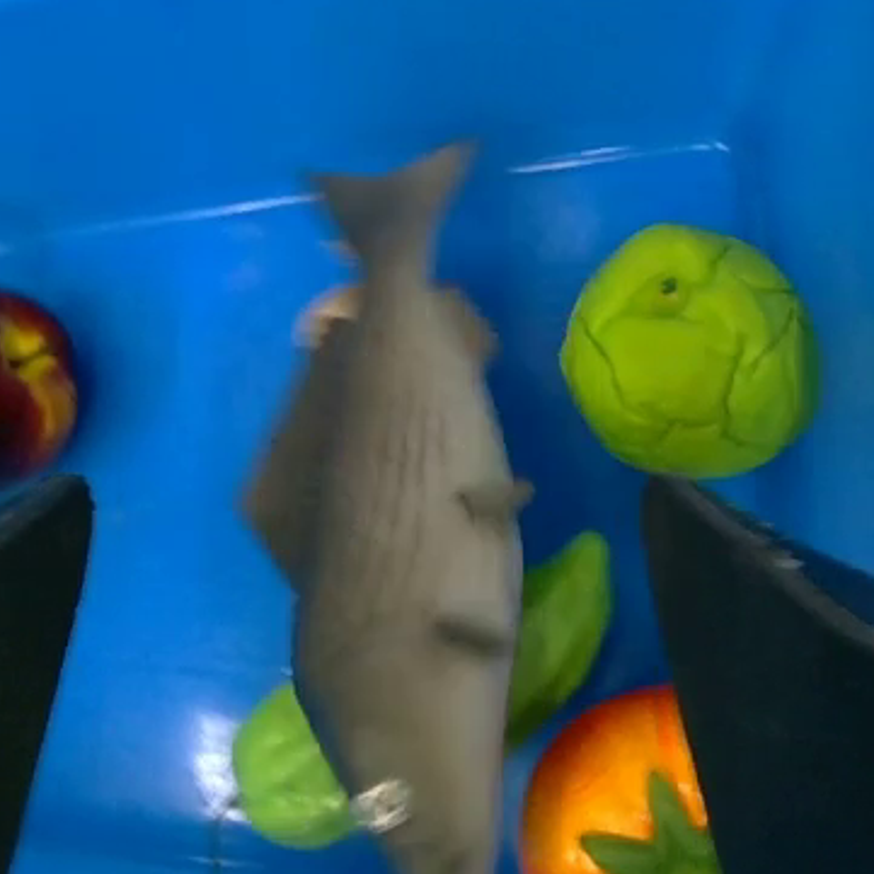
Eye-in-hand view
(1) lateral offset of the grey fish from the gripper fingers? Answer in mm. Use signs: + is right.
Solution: +3
